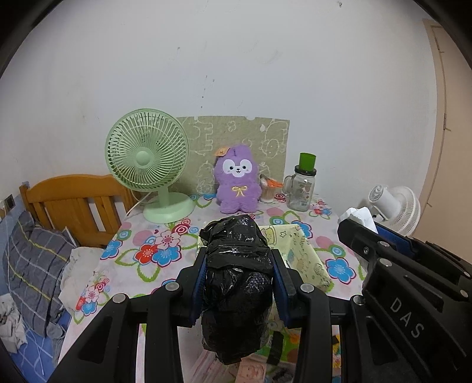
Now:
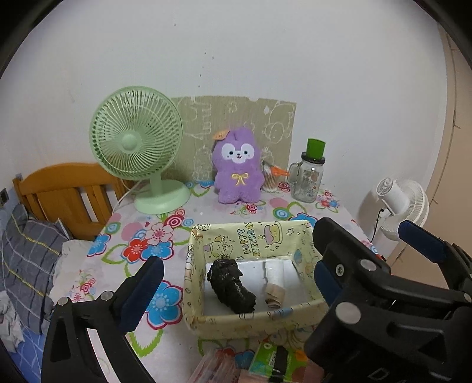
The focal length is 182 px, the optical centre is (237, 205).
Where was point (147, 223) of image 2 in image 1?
[157, 231]
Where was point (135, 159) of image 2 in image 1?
[147, 173]
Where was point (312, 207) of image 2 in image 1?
[306, 215]
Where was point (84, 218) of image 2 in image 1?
[92, 228]
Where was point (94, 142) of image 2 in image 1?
[109, 157]
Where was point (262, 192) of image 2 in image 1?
[260, 203]
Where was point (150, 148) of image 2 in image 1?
[161, 163]
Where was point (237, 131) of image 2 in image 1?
[236, 148]
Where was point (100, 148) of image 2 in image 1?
[115, 162]
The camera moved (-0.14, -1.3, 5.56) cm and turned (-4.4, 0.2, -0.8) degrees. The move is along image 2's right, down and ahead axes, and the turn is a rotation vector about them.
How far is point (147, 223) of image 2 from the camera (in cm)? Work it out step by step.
Same point in image 1: (157, 231)
Lens distortion: too large to triangulate
Depth ≈ 41.4 cm
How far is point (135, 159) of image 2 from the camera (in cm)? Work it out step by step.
Same point in image 1: (147, 173)
Lens distortion: too large to triangulate
Depth ≈ 32.5 cm
